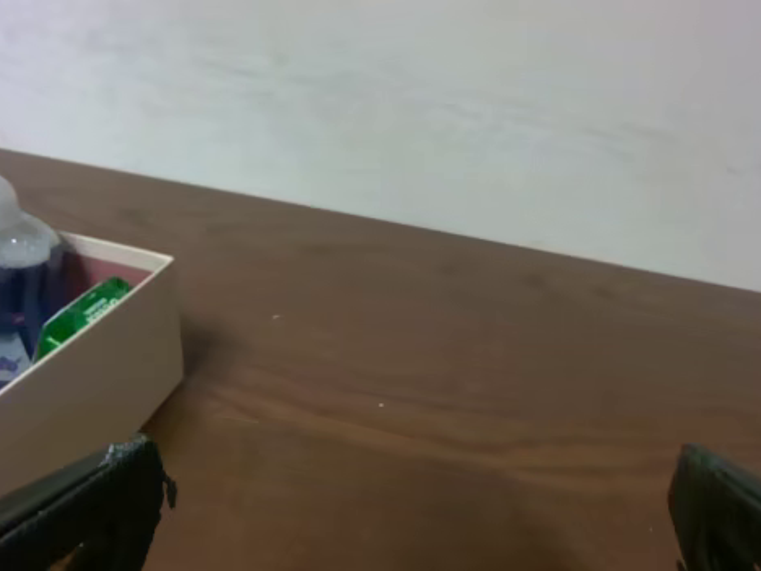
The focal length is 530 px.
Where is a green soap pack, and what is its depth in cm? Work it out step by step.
Position in the image: (101, 298)
Endpoints: (38, 345), (124, 281)
Size in pixels = √((124 − 38)² + (345 − 281)²) = 107 px
Real size ≈ 5.2 cm
Distance = focal length × real size / size in pixels = 530 × 5.2 / 107 = 25.8 cm
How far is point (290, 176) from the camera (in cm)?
61.1
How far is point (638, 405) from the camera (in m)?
0.40
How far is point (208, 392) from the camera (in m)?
0.34
